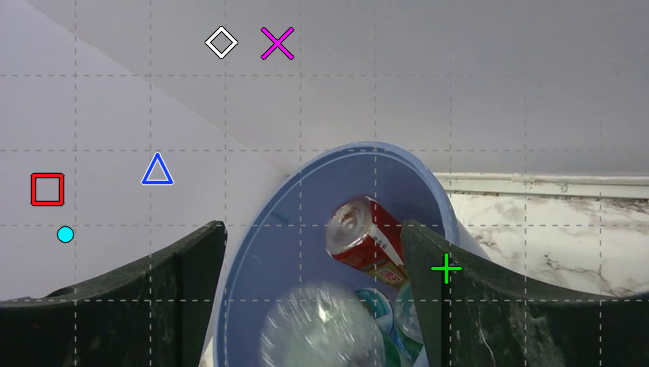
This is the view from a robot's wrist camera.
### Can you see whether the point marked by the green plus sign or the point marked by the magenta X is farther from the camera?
The point marked by the magenta X.

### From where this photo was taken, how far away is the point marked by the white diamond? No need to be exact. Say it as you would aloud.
Forty-nine centimetres.

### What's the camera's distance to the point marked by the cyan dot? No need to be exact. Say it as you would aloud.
Sixty-five centimetres.

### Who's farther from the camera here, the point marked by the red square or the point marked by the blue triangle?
The point marked by the blue triangle.

